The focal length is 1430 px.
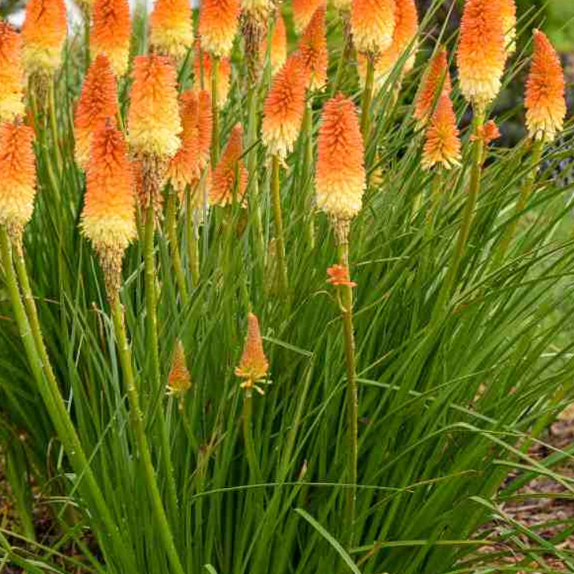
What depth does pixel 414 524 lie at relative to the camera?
280cm

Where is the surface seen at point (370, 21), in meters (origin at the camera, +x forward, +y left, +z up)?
(2.75, -0.16, 0.51)

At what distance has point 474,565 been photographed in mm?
3089

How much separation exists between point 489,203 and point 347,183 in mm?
716

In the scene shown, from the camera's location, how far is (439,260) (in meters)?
3.01

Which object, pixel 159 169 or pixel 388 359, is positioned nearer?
pixel 159 169

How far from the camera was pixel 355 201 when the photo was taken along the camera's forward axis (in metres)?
2.37

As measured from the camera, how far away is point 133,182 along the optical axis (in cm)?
248

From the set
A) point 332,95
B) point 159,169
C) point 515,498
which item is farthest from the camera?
point 332,95

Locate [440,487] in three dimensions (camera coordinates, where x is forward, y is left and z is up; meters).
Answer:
(2.80, -0.30, -0.39)

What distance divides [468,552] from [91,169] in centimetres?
126

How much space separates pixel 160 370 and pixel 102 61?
59 centimetres

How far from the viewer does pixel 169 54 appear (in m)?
2.95

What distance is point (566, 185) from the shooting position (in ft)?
9.77

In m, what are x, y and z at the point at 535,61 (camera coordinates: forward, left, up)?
(2.79, -0.48, 0.44)

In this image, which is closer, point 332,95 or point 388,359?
point 388,359

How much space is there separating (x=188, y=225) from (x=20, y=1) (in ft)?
27.0

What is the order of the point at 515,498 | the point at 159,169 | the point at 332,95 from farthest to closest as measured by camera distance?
the point at 332,95 > the point at 515,498 > the point at 159,169

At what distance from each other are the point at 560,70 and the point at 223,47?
0.68m

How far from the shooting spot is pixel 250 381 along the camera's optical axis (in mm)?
2426

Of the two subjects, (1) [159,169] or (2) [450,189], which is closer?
(1) [159,169]

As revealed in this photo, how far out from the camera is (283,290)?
108 inches

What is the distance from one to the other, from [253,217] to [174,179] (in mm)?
297
